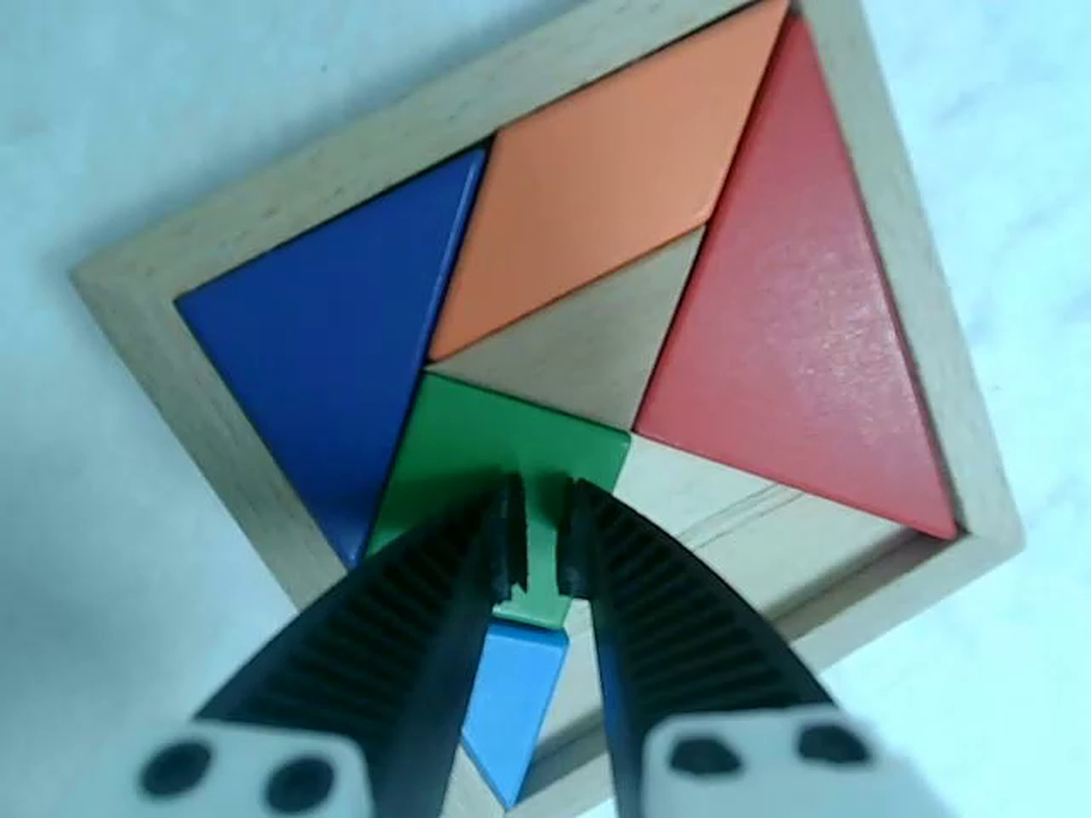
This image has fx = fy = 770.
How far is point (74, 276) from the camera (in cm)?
10.4
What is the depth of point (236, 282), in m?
0.108
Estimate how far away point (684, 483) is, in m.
0.138
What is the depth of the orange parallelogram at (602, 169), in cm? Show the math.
Actual size ≈ 2.5 cm
Edge pixels: (566, 98), (645, 252)
Apparent size = sqrt((645 - 566)^2 + (252 - 98)^2) = 173 px
Depth = focal length * actual size / apparent size = 770 * 2.5 / 173 = 11.1 cm
